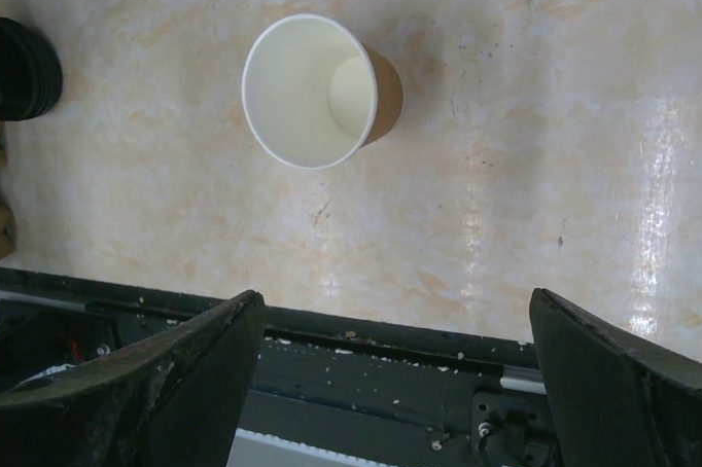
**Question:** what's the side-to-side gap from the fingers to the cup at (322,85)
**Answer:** left by 2.4 in

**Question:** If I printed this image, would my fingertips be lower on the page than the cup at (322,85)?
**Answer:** yes

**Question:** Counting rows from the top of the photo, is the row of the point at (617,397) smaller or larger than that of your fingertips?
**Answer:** larger

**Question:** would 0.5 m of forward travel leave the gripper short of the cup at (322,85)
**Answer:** no

